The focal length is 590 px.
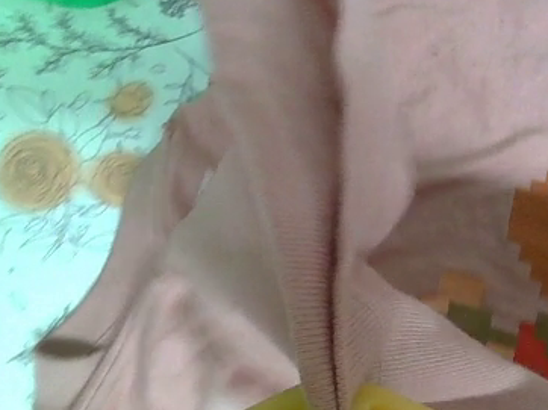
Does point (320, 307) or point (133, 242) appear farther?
point (133, 242)

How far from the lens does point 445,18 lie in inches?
11.49

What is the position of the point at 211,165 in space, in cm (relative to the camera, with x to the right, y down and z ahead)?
(-2.9, -1.8, 27.6)

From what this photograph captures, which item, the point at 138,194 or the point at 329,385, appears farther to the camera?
the point at 138,194

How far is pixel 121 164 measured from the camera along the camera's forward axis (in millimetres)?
289

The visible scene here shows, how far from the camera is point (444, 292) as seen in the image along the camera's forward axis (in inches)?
10.69

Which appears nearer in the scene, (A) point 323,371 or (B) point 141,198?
(A) point 323,371

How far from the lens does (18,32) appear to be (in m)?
0.302

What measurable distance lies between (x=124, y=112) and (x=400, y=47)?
139 mm

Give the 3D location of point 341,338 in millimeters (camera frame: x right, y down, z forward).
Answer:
(10, 20, 90)

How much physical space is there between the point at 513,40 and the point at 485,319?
0.469 feet

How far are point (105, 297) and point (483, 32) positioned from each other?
22.7 cm

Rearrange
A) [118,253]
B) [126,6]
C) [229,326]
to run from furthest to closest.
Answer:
[126,6]
[118,253]
[229,326]

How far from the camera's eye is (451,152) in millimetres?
284

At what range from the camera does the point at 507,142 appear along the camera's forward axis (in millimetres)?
284

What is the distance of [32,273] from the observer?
28.2 centimetres

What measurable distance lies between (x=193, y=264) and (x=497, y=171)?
0.152 metres

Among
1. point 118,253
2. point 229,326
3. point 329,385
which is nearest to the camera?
point 329,385

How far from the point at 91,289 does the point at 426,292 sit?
155mm

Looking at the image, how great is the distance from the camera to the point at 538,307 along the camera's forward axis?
10.58 inches

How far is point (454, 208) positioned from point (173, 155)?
5.37 inches

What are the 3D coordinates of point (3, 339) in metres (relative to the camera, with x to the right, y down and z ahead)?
(-0.122, 0.061, 0.278)

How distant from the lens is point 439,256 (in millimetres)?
275
